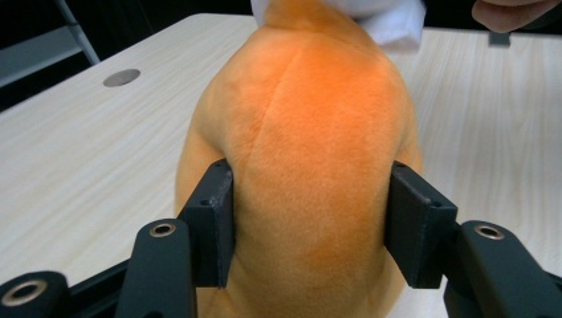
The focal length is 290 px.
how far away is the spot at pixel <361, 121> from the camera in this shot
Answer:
roughly 8.4 cm
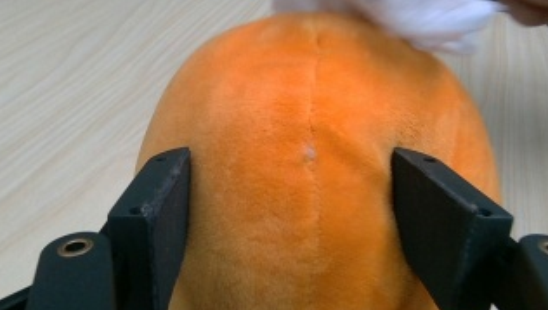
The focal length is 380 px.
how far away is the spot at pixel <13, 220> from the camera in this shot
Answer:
roughly 17.4 cm
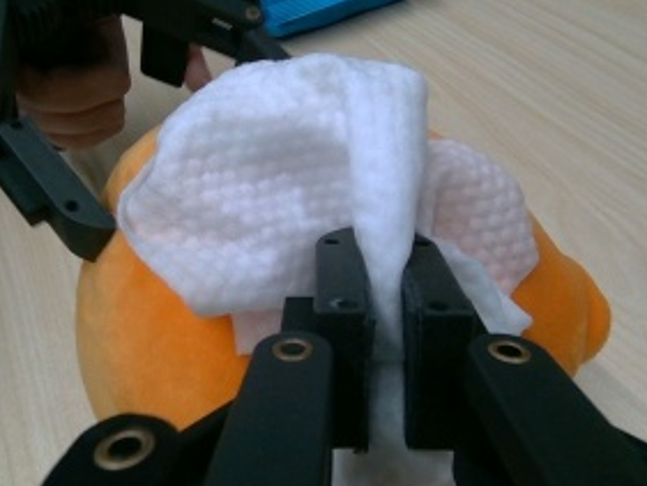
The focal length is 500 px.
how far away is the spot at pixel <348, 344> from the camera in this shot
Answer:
roughly 7.4 cm
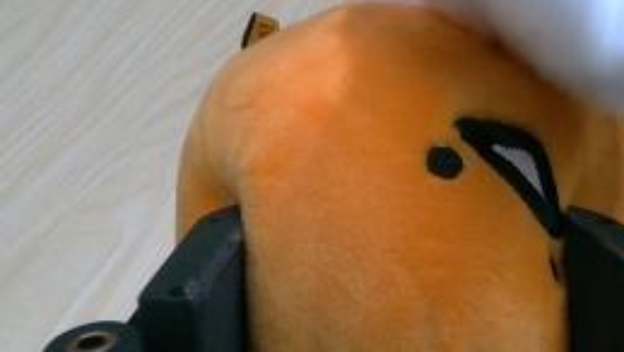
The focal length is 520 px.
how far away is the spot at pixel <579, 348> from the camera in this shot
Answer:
roughly 7.9 cm
